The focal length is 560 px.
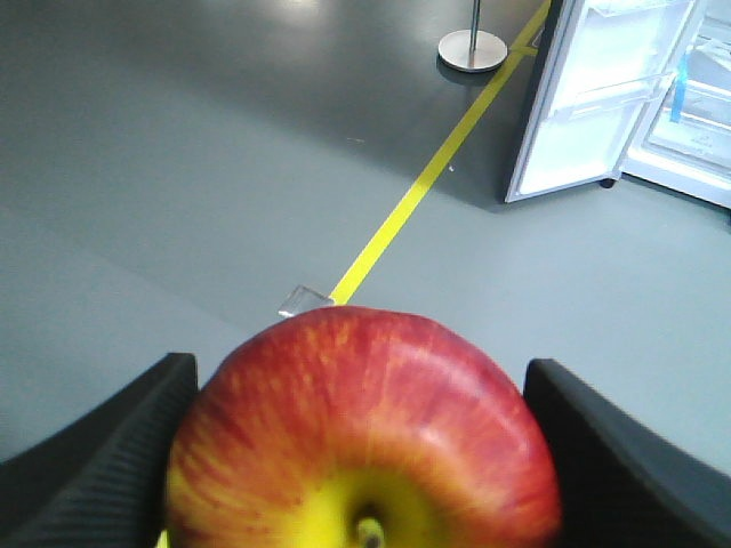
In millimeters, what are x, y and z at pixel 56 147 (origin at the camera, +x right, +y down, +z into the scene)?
(-1054, -372, 1966)

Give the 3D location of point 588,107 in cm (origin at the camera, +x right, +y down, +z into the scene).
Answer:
(57.3, -37.6, 144.2)

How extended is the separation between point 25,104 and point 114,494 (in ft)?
8.04

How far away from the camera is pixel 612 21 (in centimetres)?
126.9

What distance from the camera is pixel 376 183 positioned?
1.83m

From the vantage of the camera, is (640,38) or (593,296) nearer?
(640,38)

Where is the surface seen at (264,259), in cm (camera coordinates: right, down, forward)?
(-28.6, 1.2, 163.9)

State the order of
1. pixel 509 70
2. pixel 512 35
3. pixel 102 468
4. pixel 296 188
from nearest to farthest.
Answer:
1. pixel 102 468
2. pixel 296 188
3. pixel 509 70
4. pixel 512 35

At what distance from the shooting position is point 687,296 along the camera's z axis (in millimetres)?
1536

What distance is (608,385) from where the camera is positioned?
1.38 m

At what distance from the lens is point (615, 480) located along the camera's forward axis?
0.08m

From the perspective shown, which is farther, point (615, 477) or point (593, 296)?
point (593, 296)

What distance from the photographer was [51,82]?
7.260ft

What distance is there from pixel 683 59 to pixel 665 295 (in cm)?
65.7

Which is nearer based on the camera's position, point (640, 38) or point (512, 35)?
point (640, 38)

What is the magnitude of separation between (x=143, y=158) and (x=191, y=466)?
78.89 inches

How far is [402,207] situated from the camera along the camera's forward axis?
5.783ft

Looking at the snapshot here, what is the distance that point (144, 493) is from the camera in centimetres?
9.3

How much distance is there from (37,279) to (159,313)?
1.275 feet

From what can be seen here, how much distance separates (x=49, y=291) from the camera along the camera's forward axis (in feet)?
5.18

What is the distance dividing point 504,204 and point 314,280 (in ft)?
2.11

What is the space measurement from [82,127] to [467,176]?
4.491ft

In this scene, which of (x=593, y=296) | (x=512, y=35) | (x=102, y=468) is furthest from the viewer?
(x=512, y=35)
